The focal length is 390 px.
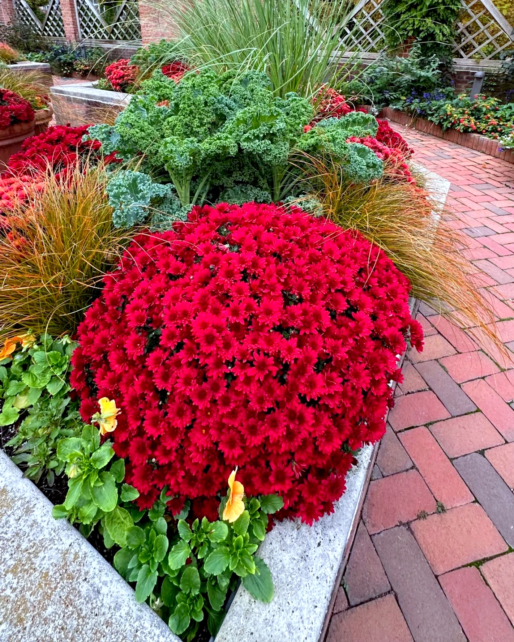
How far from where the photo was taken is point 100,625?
2.72 ft

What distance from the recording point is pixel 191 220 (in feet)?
5.33

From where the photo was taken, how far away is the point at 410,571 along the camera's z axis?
124 cm

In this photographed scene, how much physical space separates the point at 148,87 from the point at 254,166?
0.65 metres

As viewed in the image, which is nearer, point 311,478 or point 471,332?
point 311,478

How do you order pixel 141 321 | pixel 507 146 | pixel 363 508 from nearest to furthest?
pixel 141 321
pixel 363 508
pixel 507 146

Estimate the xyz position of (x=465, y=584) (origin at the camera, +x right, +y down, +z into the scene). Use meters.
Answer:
(0.65, 0.82, 1.21)

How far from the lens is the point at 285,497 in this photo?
3.23ft

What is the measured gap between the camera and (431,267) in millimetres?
1781

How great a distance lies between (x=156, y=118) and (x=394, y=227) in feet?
4.12

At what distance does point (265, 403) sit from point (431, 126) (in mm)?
6046

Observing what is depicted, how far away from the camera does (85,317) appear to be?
148cm

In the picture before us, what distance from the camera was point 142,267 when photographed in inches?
55.4

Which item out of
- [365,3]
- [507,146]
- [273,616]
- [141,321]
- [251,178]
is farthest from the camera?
[365,3]

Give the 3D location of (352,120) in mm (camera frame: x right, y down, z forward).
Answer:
(541, -1136, 2191)

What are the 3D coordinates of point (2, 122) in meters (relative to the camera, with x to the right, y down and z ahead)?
(-2.02, -1.58, 3.09)

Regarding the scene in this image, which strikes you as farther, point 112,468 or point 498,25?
point 498,25

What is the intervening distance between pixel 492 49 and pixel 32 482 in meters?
8.33

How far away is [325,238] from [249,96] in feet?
3.13

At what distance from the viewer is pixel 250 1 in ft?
10.0

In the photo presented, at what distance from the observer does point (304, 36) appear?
293cm

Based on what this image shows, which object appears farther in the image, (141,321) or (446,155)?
(446,155)

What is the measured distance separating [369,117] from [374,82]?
512cm
